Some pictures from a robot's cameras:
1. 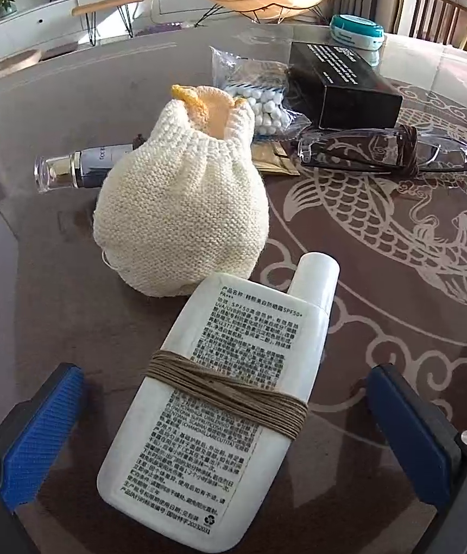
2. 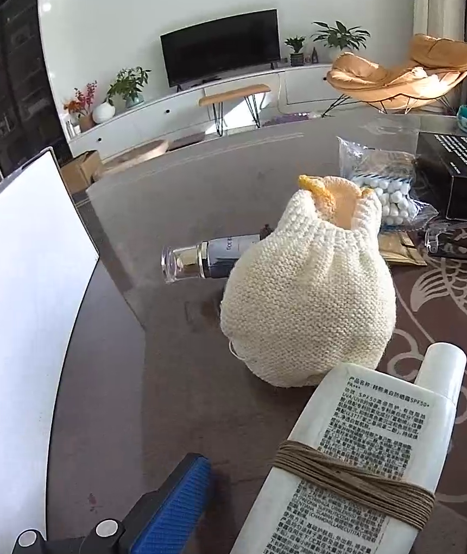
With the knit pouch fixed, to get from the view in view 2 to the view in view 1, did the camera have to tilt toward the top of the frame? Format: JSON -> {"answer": "no"}
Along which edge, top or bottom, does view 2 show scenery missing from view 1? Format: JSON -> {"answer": "top"}
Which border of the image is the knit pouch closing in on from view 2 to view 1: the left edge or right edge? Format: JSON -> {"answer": "left edge"}
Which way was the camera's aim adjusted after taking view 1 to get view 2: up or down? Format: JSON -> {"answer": "up"}
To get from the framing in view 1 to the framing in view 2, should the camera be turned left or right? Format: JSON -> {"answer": "left"}
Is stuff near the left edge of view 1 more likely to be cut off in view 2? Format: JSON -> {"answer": "no"}
